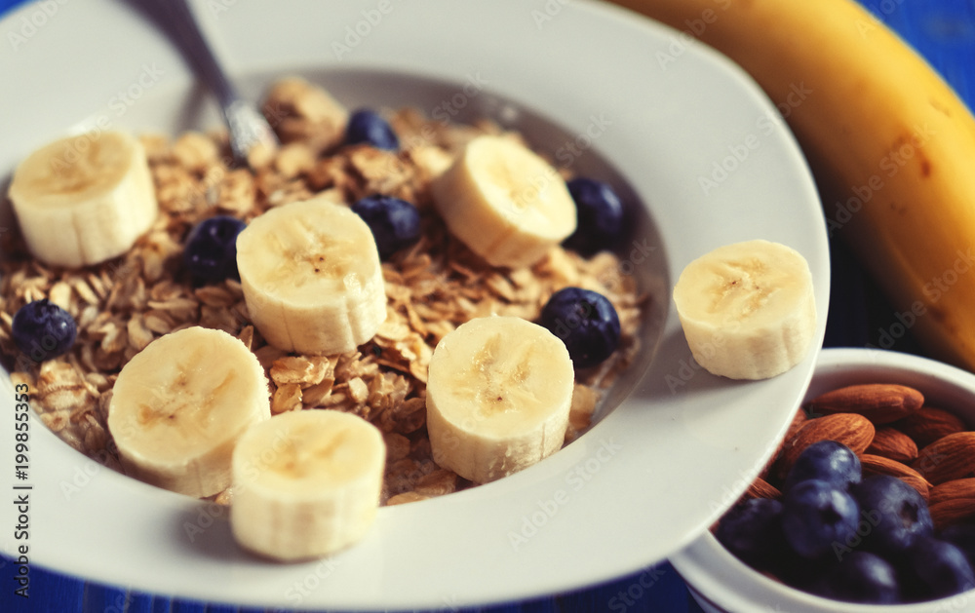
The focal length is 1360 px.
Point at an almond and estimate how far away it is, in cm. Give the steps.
Location: (870, 402)
Edge pixels: (806, 404), (923, 401)
Size in the image = √((923 − 806)² + (404 − 401)²) = 117 px
Real size ≈ 2.4 cm
Distance from the camera = focal length × real size ÷ size in the image = 1360 × 2.4 ÷ 117 = 27.9 cm
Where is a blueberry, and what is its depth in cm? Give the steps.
Location: (860, 580)
Edge pixels: (813, 584), (899, 582)
Size in the image = √((899 − 813)² + (584 − 582)²) = 86 px
Real size ≈ 1.5 cm
Distance from the camera = focal length × real size ÷ size in the image = 1360 × 1.5 ÷ 86 = 23.7 cm
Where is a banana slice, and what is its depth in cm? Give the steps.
Location: (186, 408)
Edge pixels: (143, 480), (231, 336)
Size in the image = √((231 − 143)² + (480 − 336)²) = 169 px
Real size ≈ 3.0 cm
Distance from the camera = focal length × real size ÷ size in the image = 1360 × 3.0 ÷ 169 = 24.1 cm
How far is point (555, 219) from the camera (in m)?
0.297
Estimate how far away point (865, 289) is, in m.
0.324
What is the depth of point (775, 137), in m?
0.299
